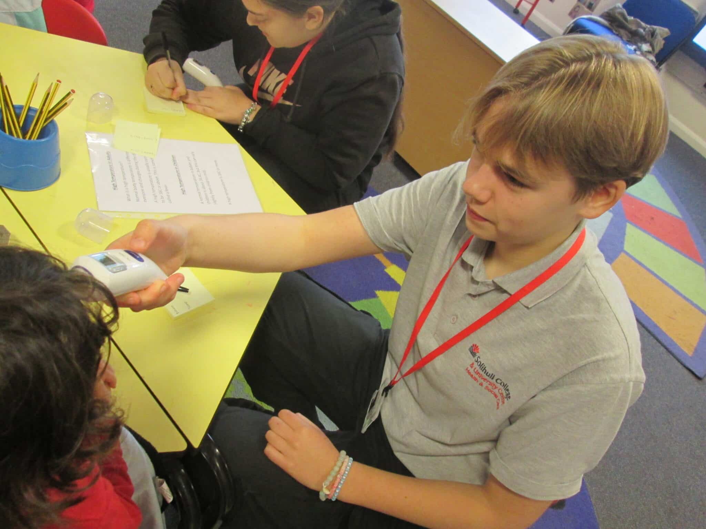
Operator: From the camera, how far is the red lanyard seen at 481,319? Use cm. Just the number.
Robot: 90.7
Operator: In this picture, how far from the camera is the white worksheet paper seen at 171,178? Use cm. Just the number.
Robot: 103.4
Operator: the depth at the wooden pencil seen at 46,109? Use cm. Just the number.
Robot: 90.2
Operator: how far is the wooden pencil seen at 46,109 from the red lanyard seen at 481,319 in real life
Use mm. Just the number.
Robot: 673
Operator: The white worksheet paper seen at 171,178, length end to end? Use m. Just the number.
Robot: 0.255
